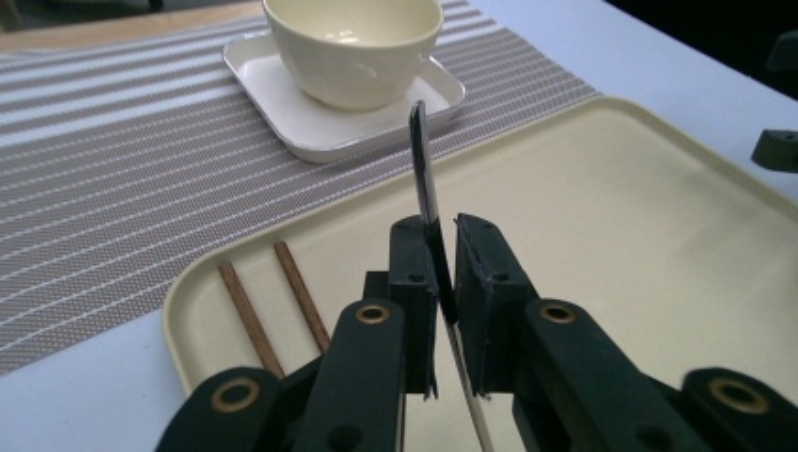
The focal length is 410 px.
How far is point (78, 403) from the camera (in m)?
0.164
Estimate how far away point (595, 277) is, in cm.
23.5
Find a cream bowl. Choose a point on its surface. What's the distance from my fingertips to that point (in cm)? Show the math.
Where the fingertips would meet: pixel (435, 252), depth: about 11.4 cm
Cream bowl: pixel (364, 72), depth: about 25.3 cm
Forward = object depth - fingertip depth = 25.3 - 11.4 = 13.9 cm
Right of the fingertips: about -3.2 cm
Down from the fingertips: about -10.3 cm
Distance = sqrt(forward^2 + right^2 + down^2) = sqrt(13.9^2 + (-3.2)^2 + (-10.3)^2) = 17.6 cm
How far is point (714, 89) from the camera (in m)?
0.406
